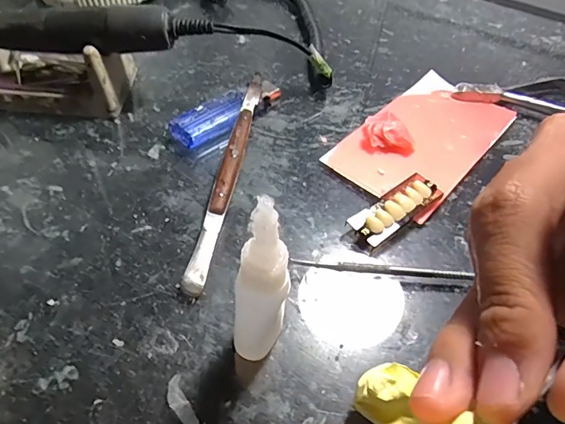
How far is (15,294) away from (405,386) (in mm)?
181

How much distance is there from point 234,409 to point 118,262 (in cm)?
9.5

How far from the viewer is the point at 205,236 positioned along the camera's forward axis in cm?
22.6

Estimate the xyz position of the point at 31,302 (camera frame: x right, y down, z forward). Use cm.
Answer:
(-11.7, 4.2, 19.9)

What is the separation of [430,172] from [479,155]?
41mm

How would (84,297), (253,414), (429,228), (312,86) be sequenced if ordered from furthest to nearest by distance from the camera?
(312,86) → (429,228) → (84,297) → (253,414)

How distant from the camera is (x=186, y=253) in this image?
0.739 ft

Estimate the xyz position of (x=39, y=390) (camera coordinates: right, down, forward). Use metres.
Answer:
(-0.101, 0.074, 0.177)

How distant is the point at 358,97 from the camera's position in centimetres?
32.3

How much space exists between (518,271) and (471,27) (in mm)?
400

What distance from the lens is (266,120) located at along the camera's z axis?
300 millimetres

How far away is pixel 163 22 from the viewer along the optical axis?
26.3 cm

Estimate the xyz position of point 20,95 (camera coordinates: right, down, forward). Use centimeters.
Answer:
(-17.0, -7.6, 27.8)

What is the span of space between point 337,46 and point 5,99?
0.258 m

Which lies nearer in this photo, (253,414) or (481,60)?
(253,414)

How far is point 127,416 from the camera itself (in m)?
0.172

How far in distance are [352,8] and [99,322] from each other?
37.3cm

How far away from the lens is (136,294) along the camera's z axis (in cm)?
20.8

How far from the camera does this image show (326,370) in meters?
0.193

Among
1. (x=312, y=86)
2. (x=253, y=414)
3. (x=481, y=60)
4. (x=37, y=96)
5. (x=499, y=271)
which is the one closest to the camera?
(x=499, y=271)

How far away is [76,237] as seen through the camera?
0.226 metres

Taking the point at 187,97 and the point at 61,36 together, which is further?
the point at 187,97
